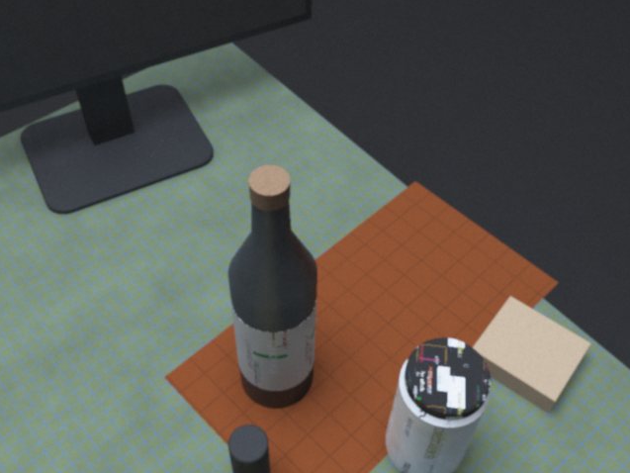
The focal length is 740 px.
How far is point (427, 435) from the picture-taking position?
62.5 centimetres

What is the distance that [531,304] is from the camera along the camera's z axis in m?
0.835

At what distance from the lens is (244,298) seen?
0.606 metres

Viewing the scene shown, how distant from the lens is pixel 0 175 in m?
0.939

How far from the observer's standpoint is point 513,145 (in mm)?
1943

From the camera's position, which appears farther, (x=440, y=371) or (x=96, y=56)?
(x=96, y=56)

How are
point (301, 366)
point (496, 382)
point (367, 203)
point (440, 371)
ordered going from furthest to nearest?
point (367, 203)
point (496, 382)
point (301, 366)
point (440, 371)

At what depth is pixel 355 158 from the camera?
38.22 inches

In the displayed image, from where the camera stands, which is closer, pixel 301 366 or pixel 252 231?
pixel 252 231

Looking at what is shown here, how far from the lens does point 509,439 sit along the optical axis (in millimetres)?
736

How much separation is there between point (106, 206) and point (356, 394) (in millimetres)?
390

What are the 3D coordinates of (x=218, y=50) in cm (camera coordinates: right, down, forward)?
(-14.5, -27.7, 110.2)

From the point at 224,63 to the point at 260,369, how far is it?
0.553 meters

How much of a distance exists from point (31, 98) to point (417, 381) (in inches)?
21.84

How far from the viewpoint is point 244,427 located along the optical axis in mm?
645

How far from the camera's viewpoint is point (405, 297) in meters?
0.837

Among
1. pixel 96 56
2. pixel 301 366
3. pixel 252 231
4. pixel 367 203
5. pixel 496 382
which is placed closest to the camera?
pixel 252 231

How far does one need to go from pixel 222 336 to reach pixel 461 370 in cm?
28.9

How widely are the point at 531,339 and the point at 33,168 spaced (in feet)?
2.084

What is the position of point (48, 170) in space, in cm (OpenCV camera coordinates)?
(-33.6, -8.3, 93.2)

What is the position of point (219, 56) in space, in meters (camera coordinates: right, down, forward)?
(-0.142, -0.266, 1.094)

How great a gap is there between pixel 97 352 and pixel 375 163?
0.420 metres

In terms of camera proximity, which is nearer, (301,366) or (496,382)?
(301,366)
